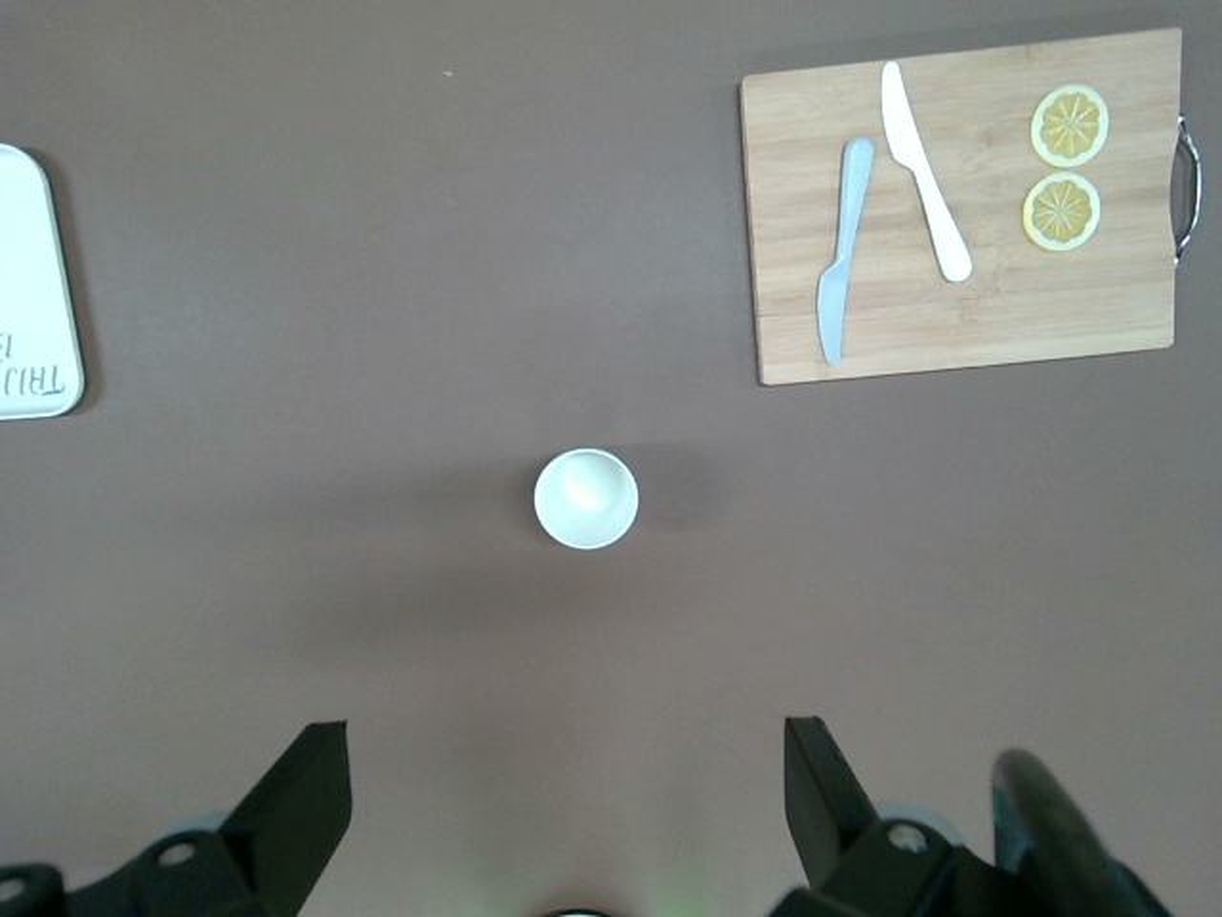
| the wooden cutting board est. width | 32.9 cm |
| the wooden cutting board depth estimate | 58.7 cm |
